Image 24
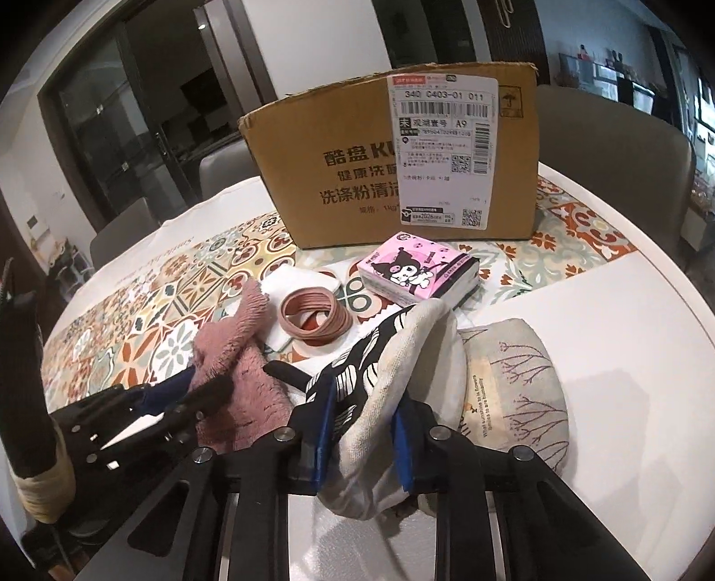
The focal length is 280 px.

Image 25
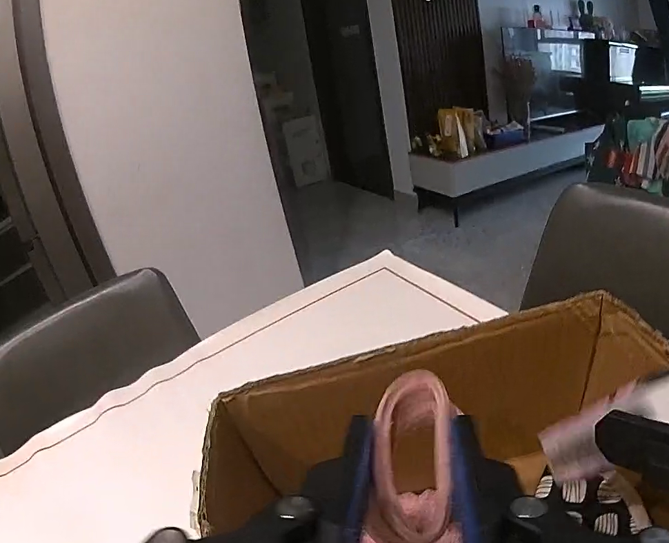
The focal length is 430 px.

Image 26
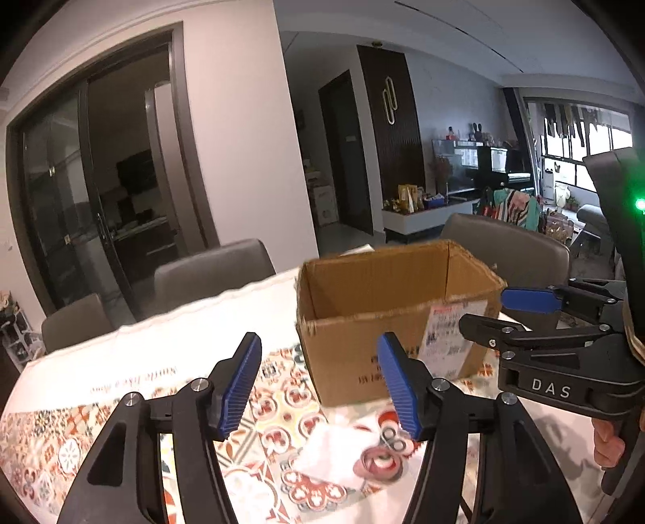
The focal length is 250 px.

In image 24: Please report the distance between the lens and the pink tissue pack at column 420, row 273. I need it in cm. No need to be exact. 17cm
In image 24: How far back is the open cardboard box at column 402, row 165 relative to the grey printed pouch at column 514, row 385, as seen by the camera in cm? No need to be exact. 8cm
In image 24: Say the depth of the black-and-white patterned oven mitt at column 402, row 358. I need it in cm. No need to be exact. 9cm
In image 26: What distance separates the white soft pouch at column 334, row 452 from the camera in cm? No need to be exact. 23cm
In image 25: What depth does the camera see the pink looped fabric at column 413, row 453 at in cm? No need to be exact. 24cm
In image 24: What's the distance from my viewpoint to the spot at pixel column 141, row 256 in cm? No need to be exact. 53cm
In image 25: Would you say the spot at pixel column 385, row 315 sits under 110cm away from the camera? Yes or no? yes
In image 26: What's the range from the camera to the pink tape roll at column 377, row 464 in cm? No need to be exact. 21cm
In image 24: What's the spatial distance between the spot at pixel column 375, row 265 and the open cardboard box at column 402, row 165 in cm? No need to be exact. 8cm
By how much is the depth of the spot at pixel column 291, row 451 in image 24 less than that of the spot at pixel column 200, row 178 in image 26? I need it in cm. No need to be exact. 112cm
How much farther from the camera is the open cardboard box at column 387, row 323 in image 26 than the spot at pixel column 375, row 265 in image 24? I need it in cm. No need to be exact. 3cm
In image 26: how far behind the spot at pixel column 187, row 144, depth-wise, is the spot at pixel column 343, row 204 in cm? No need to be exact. 240cm
